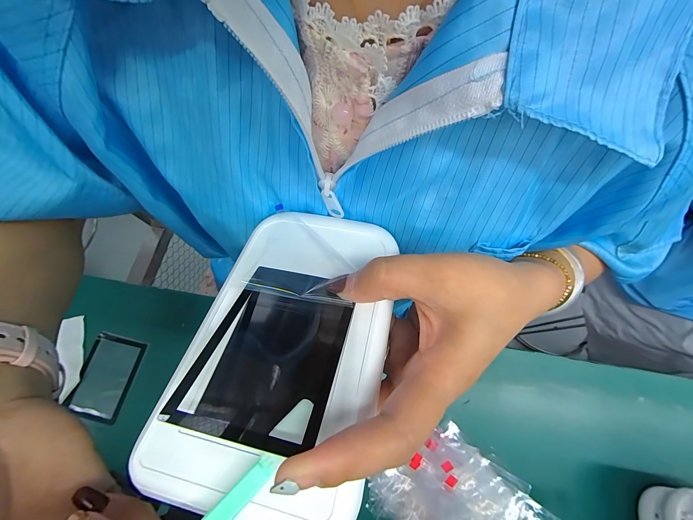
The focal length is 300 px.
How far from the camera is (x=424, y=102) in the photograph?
0.373 ft

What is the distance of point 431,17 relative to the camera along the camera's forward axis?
108 millimetres

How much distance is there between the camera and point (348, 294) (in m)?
0.147

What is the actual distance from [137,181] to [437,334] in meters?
0.209

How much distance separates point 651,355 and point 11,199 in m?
0.923

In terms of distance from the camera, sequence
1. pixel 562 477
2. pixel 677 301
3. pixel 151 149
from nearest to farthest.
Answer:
1. pixel 151 149
2. pixel 562 477
3. pixel 677 301

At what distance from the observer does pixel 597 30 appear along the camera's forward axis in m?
0.101

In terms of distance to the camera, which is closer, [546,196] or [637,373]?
[546,196]

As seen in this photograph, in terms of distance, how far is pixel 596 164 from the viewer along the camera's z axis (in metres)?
0.141

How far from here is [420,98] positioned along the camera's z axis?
0.114m

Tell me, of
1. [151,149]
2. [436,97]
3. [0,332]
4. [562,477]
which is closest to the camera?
[436,97]

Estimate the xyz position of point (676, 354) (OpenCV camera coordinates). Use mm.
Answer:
(612, 176, 554)

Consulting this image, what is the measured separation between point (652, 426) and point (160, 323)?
0.548m

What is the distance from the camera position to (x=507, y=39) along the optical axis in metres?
0.099

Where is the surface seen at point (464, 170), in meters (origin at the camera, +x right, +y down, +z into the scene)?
(0.060, -0.045, 0.151)

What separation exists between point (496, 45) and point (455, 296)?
95 mm

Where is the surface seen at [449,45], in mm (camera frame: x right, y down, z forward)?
(35, -74, 103)

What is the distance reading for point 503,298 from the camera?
140 millimetres

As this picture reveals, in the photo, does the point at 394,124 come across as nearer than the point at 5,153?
Yes

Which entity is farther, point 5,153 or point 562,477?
point 562,477

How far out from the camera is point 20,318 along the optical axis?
16.3 cm

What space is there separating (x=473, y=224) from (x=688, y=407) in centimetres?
37.1

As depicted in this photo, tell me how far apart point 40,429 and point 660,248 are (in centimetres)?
42.6
